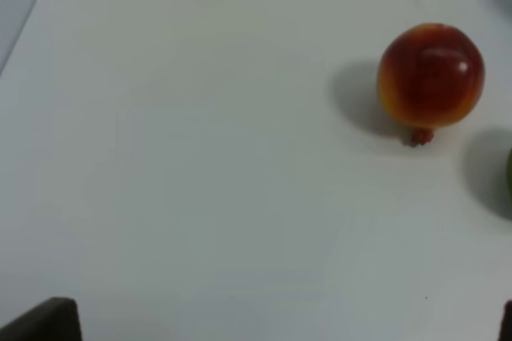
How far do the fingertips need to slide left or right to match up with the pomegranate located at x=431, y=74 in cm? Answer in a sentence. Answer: Compared with the fingertips, the pomegranate located at x=431, y=74 sits off to the side by 11.2 cm right.
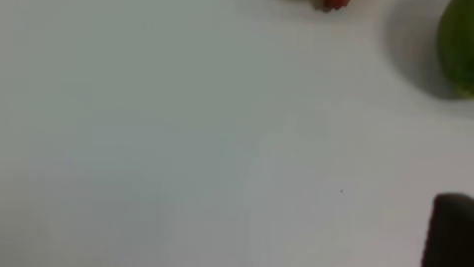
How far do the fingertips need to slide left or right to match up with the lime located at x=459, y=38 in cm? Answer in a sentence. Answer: Compared with the fingertips, the lime located at x=459, y=38 sits off to the side by 17.3 cm right.
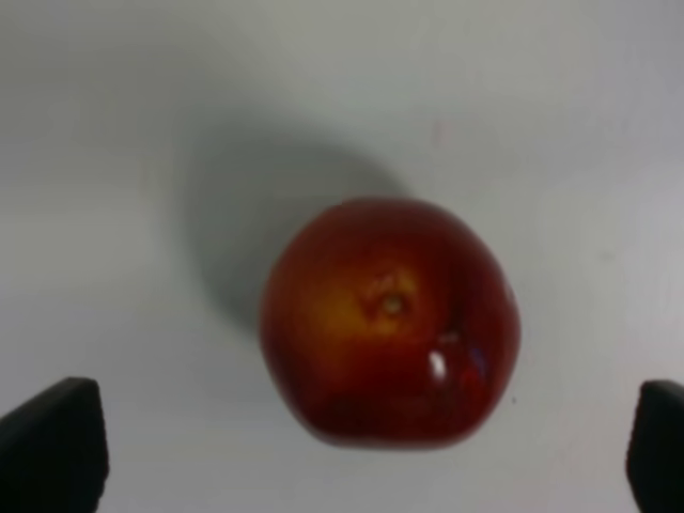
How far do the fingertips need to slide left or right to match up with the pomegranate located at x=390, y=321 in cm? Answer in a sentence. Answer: Compared with the fingertips, the pomegranate located at x=390, y=321 sits off to the side by 0.6 cm right.
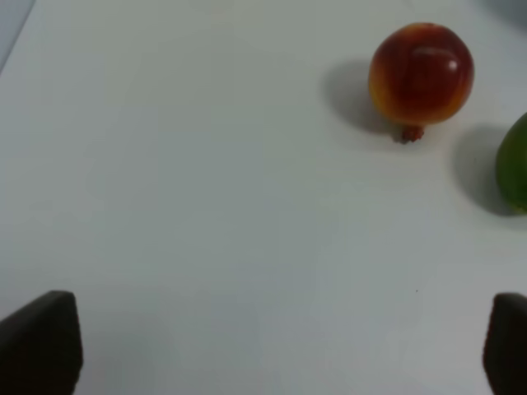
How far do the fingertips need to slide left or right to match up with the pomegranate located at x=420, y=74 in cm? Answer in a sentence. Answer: Compared with the fingertips, the pomegranate located at x=420, y=74 sits off to the side by 11.1 cm right.
